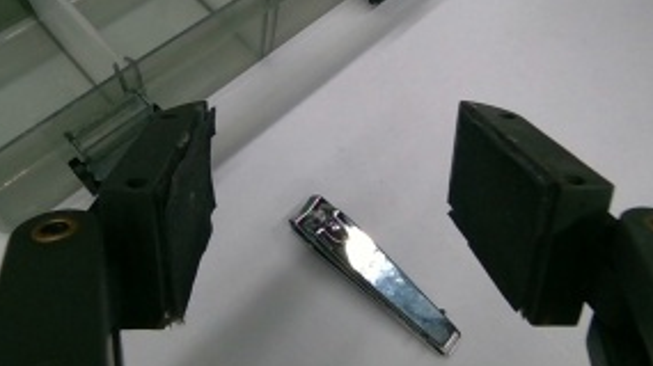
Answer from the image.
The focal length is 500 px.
The box at x=24, y=14 appears at a camera distance of 166 mm.
The segment joining the box at x=24, y=14 and the chrome nail clipper at x=374, y=273 has a length of 141 mm.
The chrome nail clipper at x=374, y=273 is roughly 12 mm across.
Measured end to end, the chrome nail clipper at x=374, y=273 is approximately 55 mm.
Measured from the camera, the chrome nail clipper at x=374, y=273 is 140 mm away.
